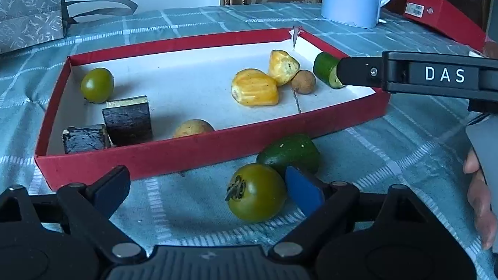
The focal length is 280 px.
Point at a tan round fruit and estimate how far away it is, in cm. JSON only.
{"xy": [303, 81], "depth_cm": 27.4}
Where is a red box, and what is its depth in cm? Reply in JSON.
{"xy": [428, 10], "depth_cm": 59.5}
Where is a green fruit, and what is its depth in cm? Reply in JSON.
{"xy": [257, 191], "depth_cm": 14.2}
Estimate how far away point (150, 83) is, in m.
0.300
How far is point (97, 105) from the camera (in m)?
0.264
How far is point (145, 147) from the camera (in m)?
0.165
